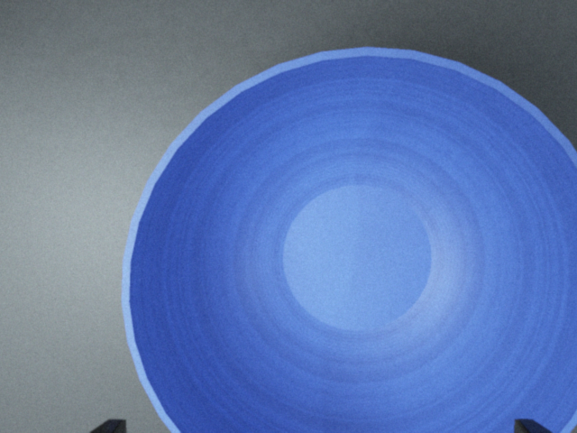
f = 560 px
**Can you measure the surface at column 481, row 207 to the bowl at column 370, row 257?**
~62 millimetres

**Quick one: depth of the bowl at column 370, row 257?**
295 millimetres.

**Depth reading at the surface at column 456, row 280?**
289 millimetres from the camera.

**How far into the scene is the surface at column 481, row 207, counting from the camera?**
Roughly 271 millimetres from the viewpoint.

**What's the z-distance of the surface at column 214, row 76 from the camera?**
Maybe 291 millimetres.

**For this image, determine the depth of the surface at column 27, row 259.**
Roughly 314 millimetres.

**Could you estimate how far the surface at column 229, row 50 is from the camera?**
289 millimetres.

